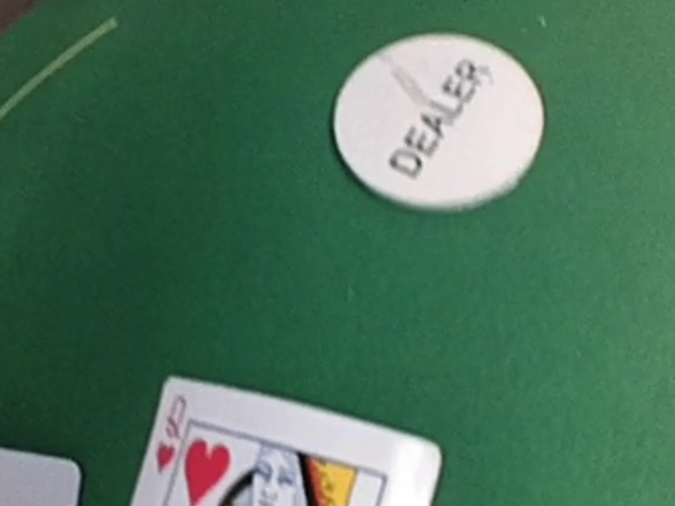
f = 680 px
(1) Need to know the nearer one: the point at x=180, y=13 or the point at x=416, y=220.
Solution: the point at x=416, y=220
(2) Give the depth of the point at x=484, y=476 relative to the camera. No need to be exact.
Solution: 0.12 m
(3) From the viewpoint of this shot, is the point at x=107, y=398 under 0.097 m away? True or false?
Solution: false
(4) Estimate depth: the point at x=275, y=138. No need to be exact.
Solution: 0.16 m
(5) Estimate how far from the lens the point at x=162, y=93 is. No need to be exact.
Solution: 0.18 m
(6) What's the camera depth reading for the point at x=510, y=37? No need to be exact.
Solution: 0.16 m
